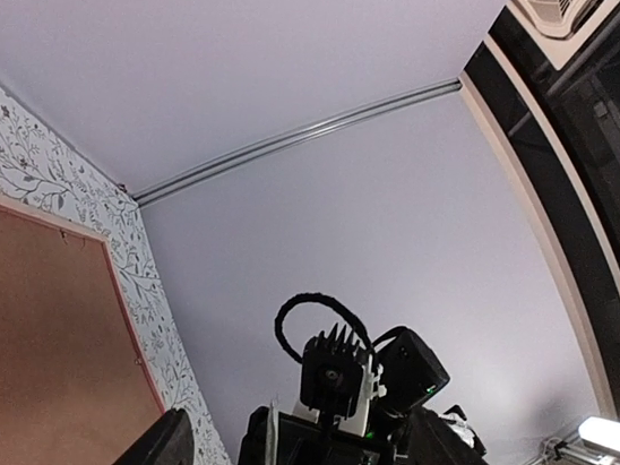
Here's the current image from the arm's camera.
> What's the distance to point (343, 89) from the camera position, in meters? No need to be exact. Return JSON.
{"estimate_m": 0.86}
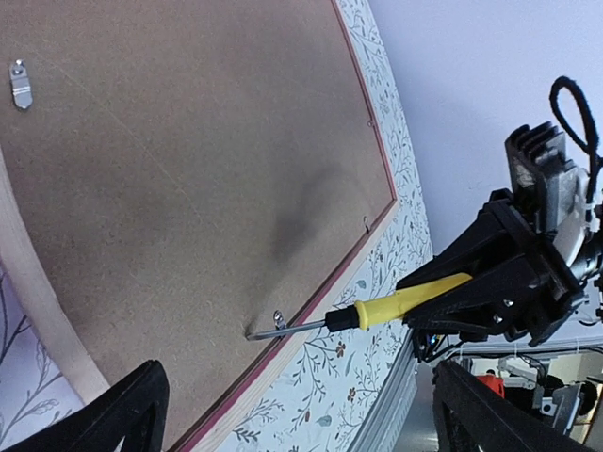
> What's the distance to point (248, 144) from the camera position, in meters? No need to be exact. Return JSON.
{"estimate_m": 0.20}
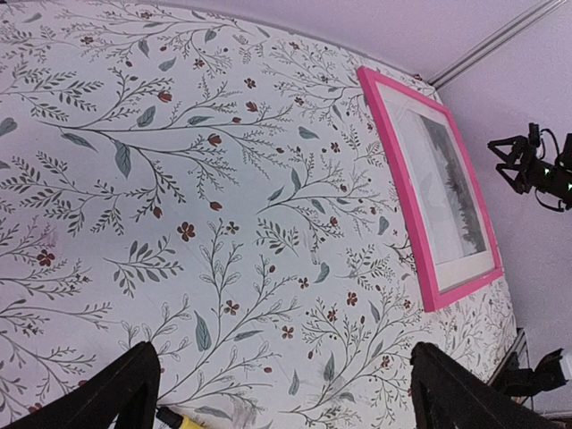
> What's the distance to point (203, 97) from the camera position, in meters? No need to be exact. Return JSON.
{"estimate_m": 0.32}
